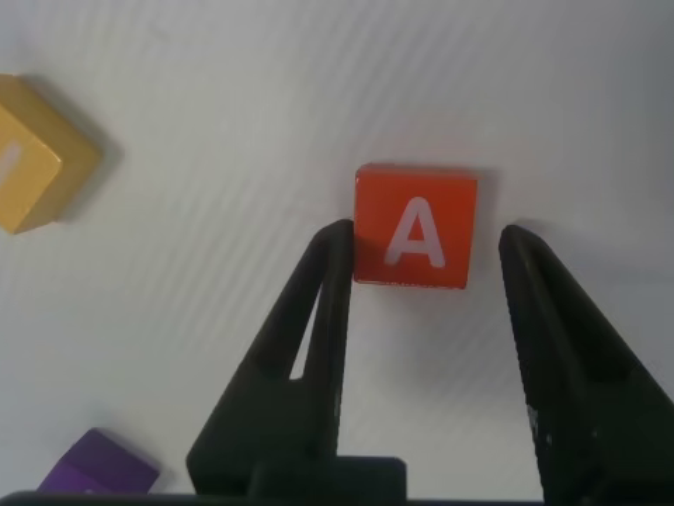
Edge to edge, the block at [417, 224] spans 30 millimeters.
